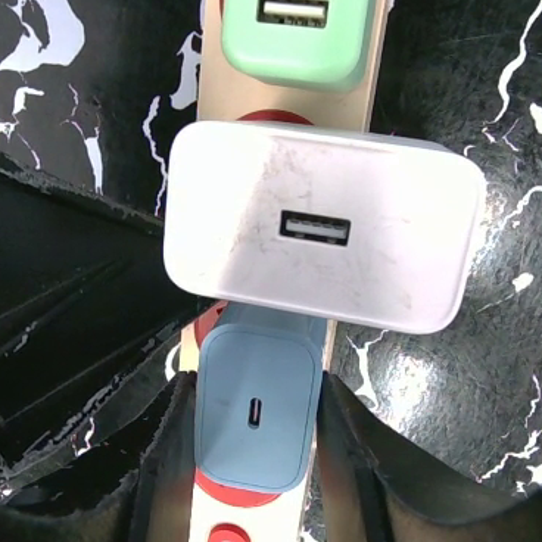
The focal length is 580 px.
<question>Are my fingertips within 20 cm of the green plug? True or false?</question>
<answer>True.</answer>
